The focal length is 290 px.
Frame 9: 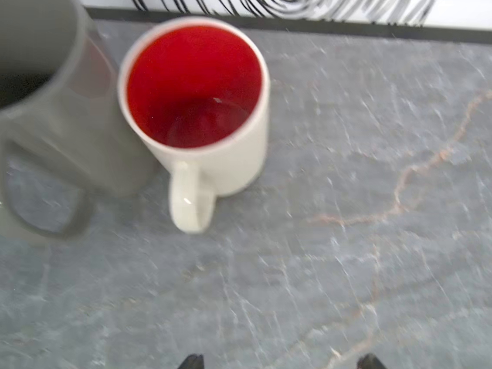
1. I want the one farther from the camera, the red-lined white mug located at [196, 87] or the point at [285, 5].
point at [285, 5]
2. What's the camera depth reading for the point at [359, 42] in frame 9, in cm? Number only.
28.0
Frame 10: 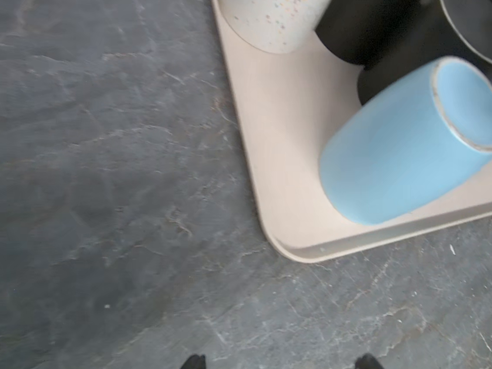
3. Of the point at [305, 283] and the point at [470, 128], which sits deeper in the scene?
point at [305, 283]
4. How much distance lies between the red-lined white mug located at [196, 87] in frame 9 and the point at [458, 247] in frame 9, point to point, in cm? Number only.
23.9
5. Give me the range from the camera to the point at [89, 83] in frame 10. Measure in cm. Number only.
21.7
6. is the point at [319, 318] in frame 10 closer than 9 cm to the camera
No.
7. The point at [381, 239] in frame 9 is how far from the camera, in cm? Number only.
22.0
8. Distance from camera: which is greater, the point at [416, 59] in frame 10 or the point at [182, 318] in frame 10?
point at [416, 59] in frame 10
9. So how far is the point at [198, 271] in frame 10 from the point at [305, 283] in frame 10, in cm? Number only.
7.7
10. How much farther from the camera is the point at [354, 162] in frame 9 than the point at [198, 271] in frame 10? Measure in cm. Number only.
4.9
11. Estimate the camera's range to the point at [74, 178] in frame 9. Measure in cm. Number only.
19.5
